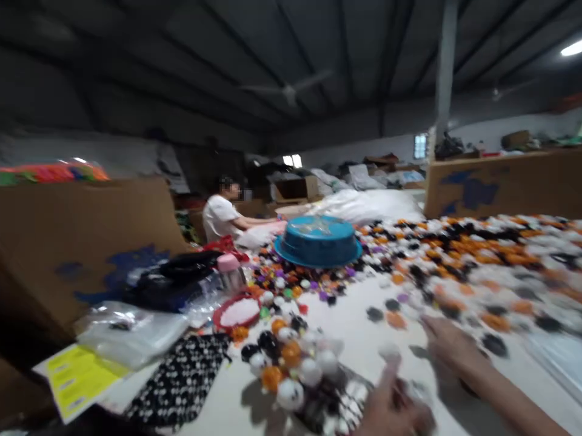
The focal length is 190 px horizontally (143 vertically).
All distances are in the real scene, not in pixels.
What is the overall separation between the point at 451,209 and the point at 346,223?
2.638ft

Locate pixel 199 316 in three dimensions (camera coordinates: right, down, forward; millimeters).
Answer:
(-279, 401, 603)

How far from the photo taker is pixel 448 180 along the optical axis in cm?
104.6

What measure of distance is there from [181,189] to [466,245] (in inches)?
227.06

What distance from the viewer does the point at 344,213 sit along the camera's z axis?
45.01 inches

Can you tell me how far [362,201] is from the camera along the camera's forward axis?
48.51 inches

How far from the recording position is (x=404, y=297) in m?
0.57

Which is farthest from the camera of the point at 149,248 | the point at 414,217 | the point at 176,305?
the point at 414,217

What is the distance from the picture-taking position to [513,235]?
2.271 ft

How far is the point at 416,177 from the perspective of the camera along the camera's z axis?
3133mm

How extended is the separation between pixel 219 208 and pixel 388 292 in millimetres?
1251

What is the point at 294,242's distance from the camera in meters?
0.75

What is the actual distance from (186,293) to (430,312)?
0.74 meters

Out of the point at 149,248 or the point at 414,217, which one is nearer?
the point at 149,248

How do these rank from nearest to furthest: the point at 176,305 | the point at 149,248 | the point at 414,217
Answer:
the point at 176,305
the point at 149,248
the point at 414,217

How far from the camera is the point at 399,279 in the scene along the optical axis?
664 mm

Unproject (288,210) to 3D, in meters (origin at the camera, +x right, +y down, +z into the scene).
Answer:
(-0.023, -0.095, 1.800)

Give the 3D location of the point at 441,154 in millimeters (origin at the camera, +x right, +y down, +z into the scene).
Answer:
(1631, -920, 1999)

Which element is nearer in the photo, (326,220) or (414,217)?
(326,220)

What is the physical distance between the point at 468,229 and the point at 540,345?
55.1 cm

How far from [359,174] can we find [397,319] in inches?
142.02

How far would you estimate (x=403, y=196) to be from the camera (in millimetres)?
1184
